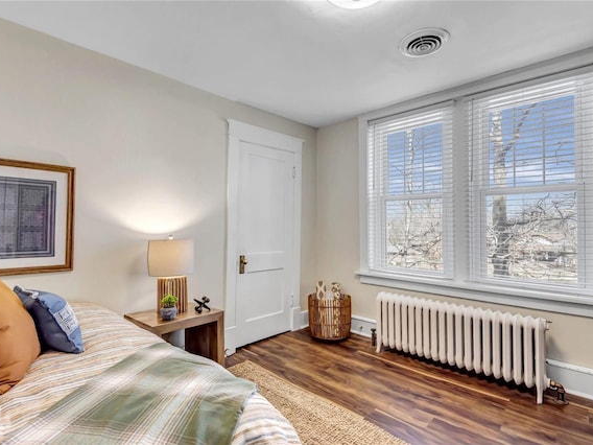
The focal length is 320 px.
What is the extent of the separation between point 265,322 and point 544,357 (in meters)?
2.40

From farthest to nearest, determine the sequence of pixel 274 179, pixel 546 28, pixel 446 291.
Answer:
pixel 274 179 > pixel 446 291 > pixel 546 28

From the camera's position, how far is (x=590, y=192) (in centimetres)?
219

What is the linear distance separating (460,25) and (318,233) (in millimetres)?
2559

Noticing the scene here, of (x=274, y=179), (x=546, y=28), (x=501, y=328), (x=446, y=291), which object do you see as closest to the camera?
(x=546, y=28)

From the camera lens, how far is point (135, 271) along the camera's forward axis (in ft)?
8.12

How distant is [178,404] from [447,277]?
8.54ft

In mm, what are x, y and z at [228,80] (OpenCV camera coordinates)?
(-577, -1195, 2701)

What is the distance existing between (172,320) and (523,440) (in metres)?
2.25

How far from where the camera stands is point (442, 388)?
7.70ft

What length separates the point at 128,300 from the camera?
2430 millimetres

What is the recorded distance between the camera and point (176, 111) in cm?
273

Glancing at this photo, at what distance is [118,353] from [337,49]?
2203 millimetres

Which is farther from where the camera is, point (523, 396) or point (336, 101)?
point (336, 101)

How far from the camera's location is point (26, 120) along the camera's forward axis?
2.01m

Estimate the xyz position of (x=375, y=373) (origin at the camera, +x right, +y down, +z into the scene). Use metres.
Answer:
(0.64, 1.23, 2.59)

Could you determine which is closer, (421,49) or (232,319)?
(421,49)

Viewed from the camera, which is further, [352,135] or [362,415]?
[352,135]

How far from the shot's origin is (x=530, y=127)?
8.04 feet

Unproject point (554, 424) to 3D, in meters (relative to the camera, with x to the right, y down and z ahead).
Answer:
(1.55, 1.21, 1.89)

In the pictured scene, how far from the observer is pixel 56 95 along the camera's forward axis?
2.13 metres

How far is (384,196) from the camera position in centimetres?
338

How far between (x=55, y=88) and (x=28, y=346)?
170cm
